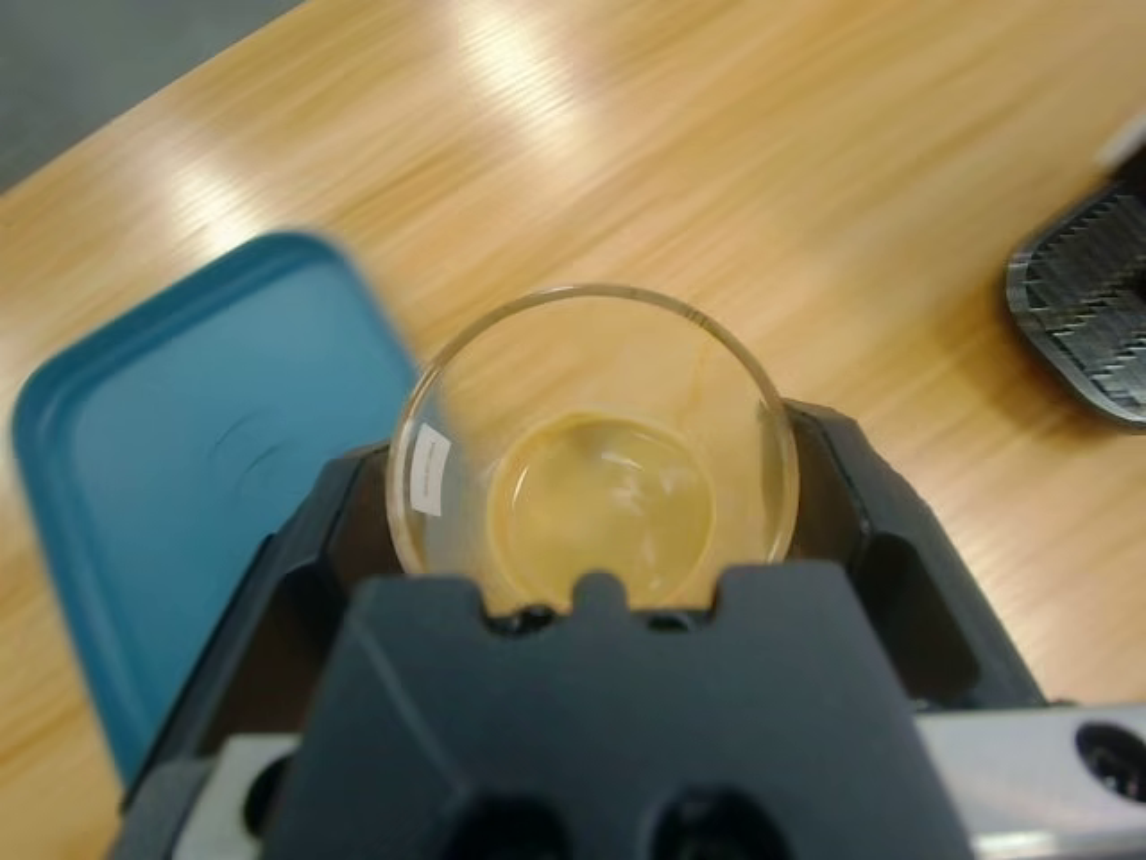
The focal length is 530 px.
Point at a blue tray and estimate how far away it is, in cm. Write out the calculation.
Position in the image: (171, 486)
Opposite edges: (63, 607), (326, 244)
Apparent size = sqrt((326 - 63)**2 + (607 - 244)**2) = 448 px
Real size ~ 18.6 cm
Distance = focal length * real size / apparent size = 530 * 18.6 / 448 = 22.0 cm
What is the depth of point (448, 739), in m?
0.044
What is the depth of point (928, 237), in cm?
22.0
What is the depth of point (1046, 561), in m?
0.191
